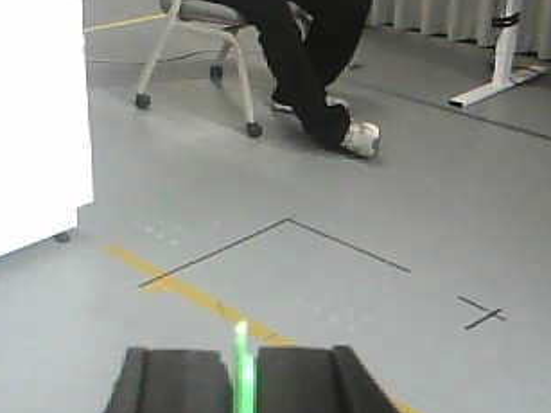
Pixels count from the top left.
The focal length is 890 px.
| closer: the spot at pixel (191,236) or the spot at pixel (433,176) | the spot at pixel (191,236) |
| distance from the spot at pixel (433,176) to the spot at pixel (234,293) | 0.94 meters |
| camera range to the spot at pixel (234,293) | 2.09 meters |
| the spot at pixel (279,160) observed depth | 2.85 meters |
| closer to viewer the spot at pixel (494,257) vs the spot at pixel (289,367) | the spot at pixel (289,367) |
